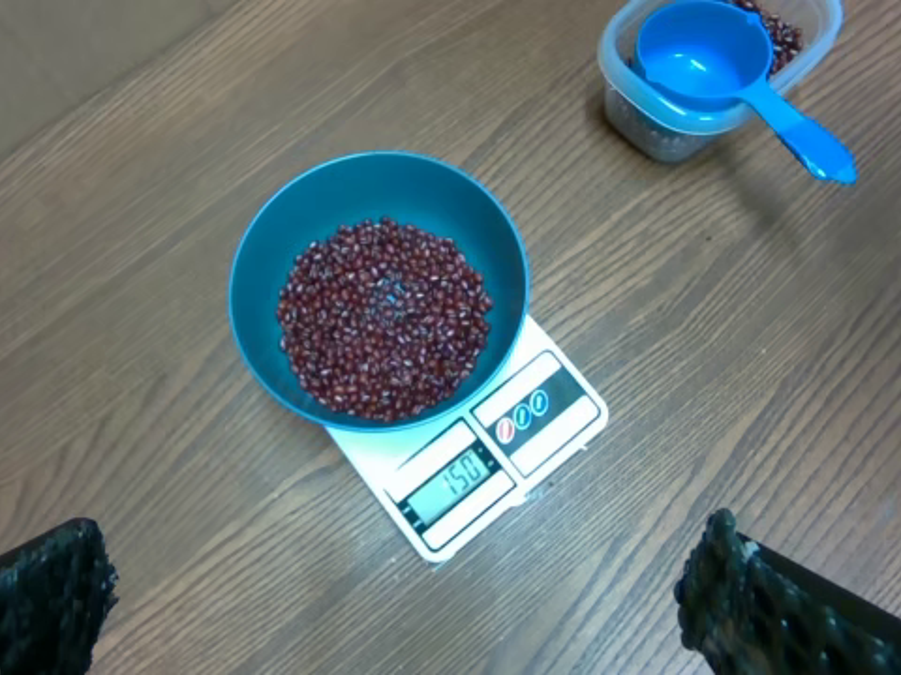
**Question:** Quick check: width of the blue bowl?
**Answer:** roughly 168 mm

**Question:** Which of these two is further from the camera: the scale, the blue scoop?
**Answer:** The blue scoop is further away.

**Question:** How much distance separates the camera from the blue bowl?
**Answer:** It's about 385 mm away.

